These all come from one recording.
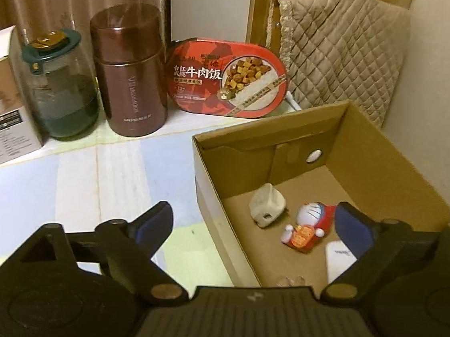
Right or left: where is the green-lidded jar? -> Left.
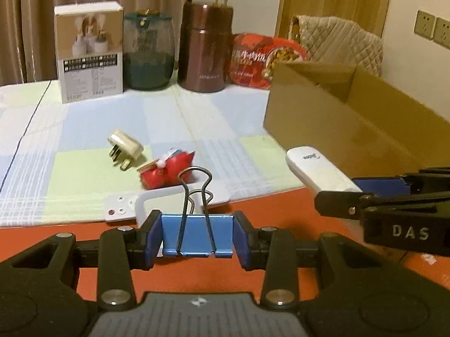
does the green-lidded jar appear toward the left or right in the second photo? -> Left.
